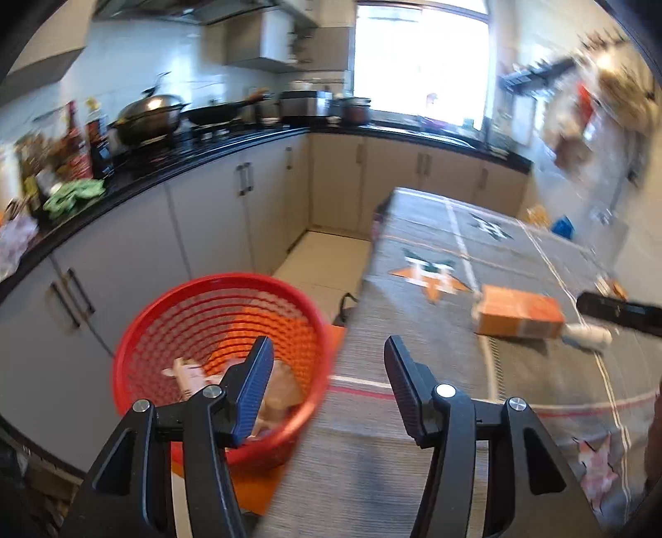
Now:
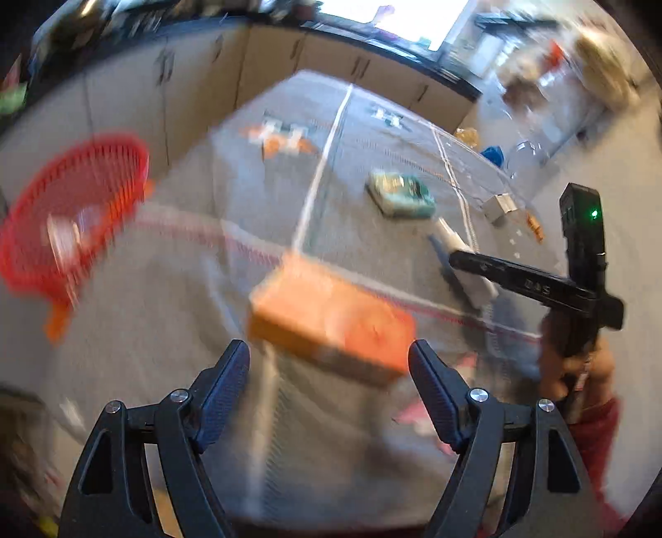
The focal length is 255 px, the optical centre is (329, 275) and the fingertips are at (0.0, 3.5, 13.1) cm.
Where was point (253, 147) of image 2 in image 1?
[417, 293]
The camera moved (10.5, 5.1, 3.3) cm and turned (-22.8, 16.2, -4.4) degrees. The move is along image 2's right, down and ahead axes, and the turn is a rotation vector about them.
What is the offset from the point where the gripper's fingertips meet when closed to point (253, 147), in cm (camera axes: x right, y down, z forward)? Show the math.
Match in image 1: (417, 293)
Lens distortion: too large to triangulate
Estimated depth ~ 24.0 cm
Right of the camera ~ -8.2 cm
Down from the camera ~ -13.7 cm
Offset = (right, down, depth) - fingertips = (-8.2, -13.7, 24.0) - (0.0, 3.5, 13.1) = (-8.2, -17.2, 10.9) cm
Between the fingers? no
